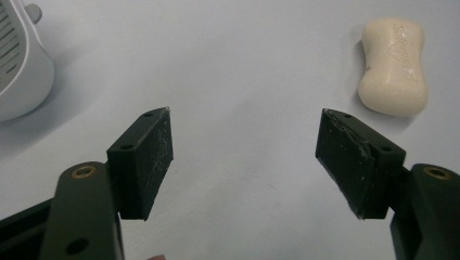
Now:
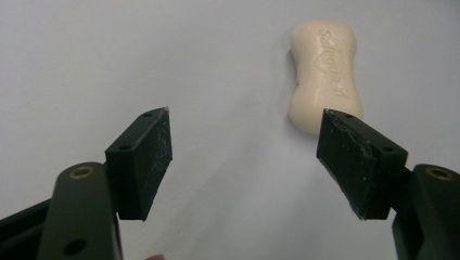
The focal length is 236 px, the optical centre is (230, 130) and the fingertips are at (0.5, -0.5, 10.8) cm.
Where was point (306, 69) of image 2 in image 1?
[379, 56]
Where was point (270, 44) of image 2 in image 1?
[341, 36]
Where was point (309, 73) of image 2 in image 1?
[382, 58]
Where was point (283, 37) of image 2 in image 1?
[352, 31]
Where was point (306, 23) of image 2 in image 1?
[379, 19]
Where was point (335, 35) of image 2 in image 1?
[408, 29]
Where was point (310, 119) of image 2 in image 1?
[381, 97]
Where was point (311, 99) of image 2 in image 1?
[383, 79]
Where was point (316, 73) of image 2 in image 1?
[389, 59]
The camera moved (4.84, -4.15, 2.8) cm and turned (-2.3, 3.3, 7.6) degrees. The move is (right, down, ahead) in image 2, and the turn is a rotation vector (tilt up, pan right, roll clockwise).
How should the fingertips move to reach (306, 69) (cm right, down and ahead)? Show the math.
In image 1: (379, 56)
Lens distortion: small
Without the rotation = (379, 56) rotated by (2.3, -3.3, -7.6) degrees = (351, 30)
Shift in x = 351 - 306 = 45 px
Pixels from centre = 351 - 230 = 121 px
Depth = (focal length * move right - pixels from centre * move ahead) / shift = (236 * 4.84 - 121 * 2.8) / 45 = (1142.24 - 338.8) / 45 = 803.44 / 45 = 17.9 cm
Right of the camera = (x - centre x) * depth / focal length = (306 - 230) * 17.9 / 236 = 5.8 cm
Down from the camera = (y - centre y) * depth / focal length = (69 - 130) * 17.9 / 236 = -4.6 cm
From the fingertips = (right, down, depth) - fingertips = (5.8, -4.6, 17.9) - (0.5, -0.5, 10.8) = (5.3, -4.1, 7.1) cm
If I closed now, would that point be between the fingertips? no
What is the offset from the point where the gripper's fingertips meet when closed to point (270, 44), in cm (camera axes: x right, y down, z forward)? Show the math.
In image 1: (341, 36)
Lens distortion: small
Without the rotation = (341, 36) rotated by (2.3, -3.3, -7.6) degrees = (313, 14)
Shift in x = 313 - 270 = 43 px
Pixels from centre = 313 - 230 = 83 px
Depth = (focal length * move right - pixels from centre * move ahead) / shift = (236 * 4.84 - 83 * 2.8) / 43 = (1142.24 - 232.4) / 43 = 909.84 / 43 = 21.2 cm
Right of the camera = (x - centre x) * depth / focal length = (270 - 230) * 21.2 / 236 = 3.6 cm
Down from the camera = (y - centre y) * depth / focal length = (44 - 130) * 21.2 / 236 = -7.7 cm
From the fingertips = (right, down, depth) - fingertips = (3.6, -7.7, 21.2) - (0.5, -0.5, 10.8) = (3.1, -7.2, 10.4) cm
If I closed now, would that point be between the fingertips? no
